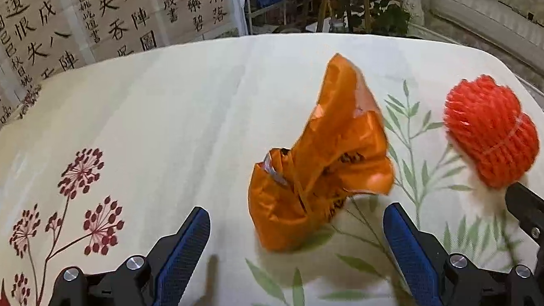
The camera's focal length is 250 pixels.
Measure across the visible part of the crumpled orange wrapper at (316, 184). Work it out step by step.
True size ≈ 8.8 cm
Edge pixels: (269, 251), (376, 102)
Size in the image = √((376 - 269)² + (251 - 102)²) = 183 px
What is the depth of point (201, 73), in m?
0.229
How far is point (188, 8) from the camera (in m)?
0.804
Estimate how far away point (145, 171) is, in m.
0.154
